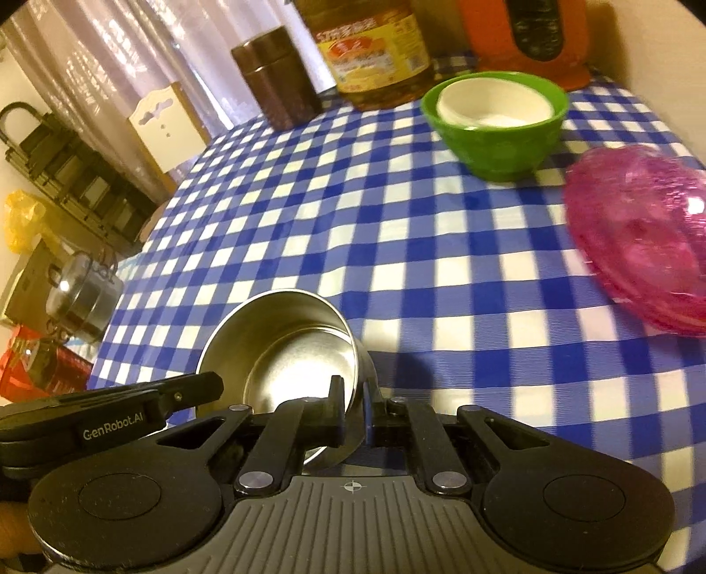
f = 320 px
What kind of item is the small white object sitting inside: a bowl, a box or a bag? Bowl
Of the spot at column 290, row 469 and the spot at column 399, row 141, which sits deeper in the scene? spot at column 399, row 141
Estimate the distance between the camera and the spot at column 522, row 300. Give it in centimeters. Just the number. 22.4
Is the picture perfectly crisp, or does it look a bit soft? It looks a bit soft and grainy, especially in the background.
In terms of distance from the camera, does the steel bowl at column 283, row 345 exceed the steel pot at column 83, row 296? No
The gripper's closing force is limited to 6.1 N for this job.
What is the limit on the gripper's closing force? The closing force is limited to 6.1 N.
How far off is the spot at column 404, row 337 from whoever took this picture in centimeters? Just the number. 24.6
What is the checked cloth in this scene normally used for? It is normally used to cover and protect a table.
